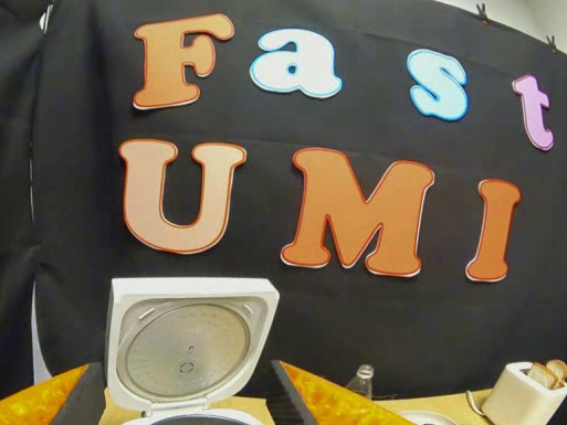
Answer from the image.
Question: If I'm looking through this camera, how far away is pixel 293,18? Give it in centimeters. Round it. Answer in a sentence.
Answer: The camera is separated from pixel 293,18 by 87cm.

Question: Please report the distance between the lens and pixel 79,123. Give it in centimeters. Round it. Answer in a sentence.
Answer: Pixel 79,123 sits 86cm from the camera.

Question: Does pixel 53,98 sit beyond the 43cm mark from the camera?
Answer: yes

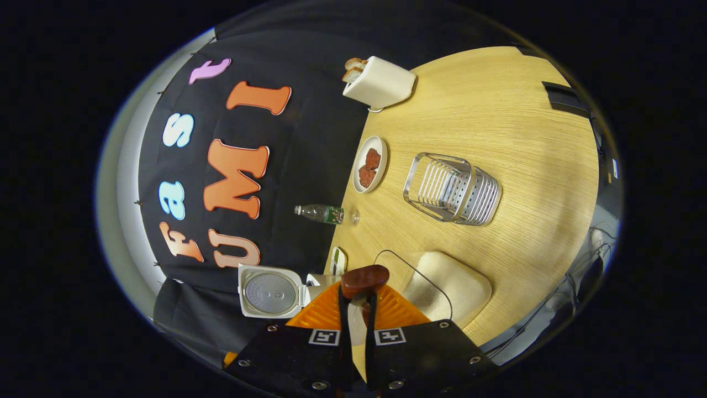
Question: If I'm looking through this camera, how far away is pixel 333,241? Give it in centimeters. Round it. Answer in a sentence.
Answer: The camera is separated from pixel 333,241 by 90cm.

Question: Please report the distance between the lens and pixel 274,145. Give it in centimeters. Round it. Answer in a sentence.
Answer: Pixel 274,145 sits 67cm from the camera.

Question: Does pixel 388,101 sit beyond the 90cm mark from the camera?
Answer: no

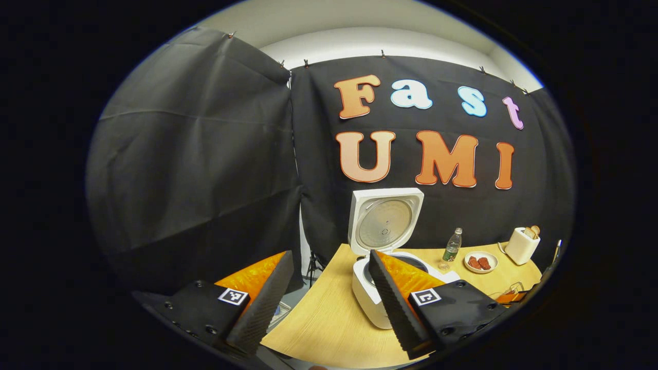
Question: If I'm looking through this camera, how far away is pixel 285,97? Give it in centimeters. Round it. Answer in a sentence.
Answer: The camera is separated from pixel 285,97 by 92cm.

Question: Please report the distance between the lens and pixel 422,189. Give it in centimeters. Round it. Answer in a sentence.
Answer: Pixel 422,189 sits 76cm from the camera.

Question: Does pixel 410,139 sit beyond the 50cm mark from the camera?
Answer: yes

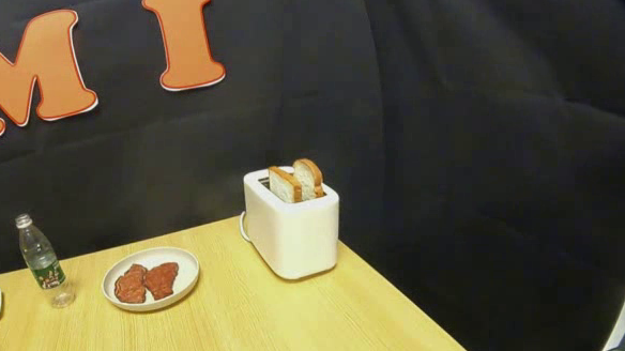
Question: If I'm looking through this camera, how far away is pixel 275,133? Give it in centimeters. Round it. Answer in a sentence.
Answer: The camera is separated from pixel 275,133 by 92cm.

Question: Please report the distance between the lens and pixel 250,340. Give it in centimeters. Round it. Answer in a sentence.
Answer: Pixel 250,340 sits 43cm from the camera.

Question: Does pixel 389,138 sit beyond the 200cm mark from the camera?
Answer: no

